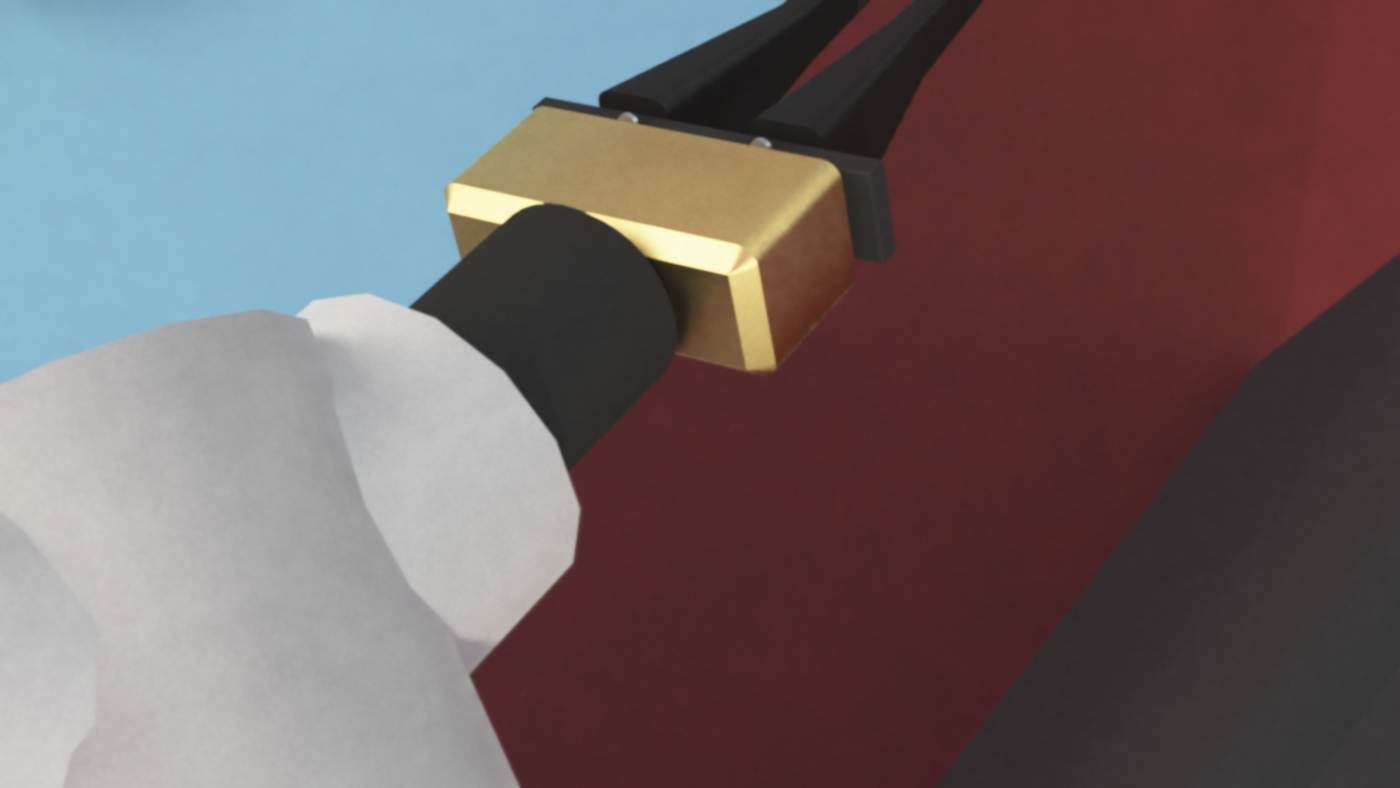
1. Tell me the distance from the viewpoint to the spot at column 791, row 379. Use metres.
1.78m
2. How far does the spot at column 736, row 631 lie from the point of view of this shot? Use metres.
1.75m
3. The spot at column 1141, row 337 — depth? Use metres.
1.78m
4. Estimate the camera's range to the spot at column 792, row 729. Use metres.
1.74m
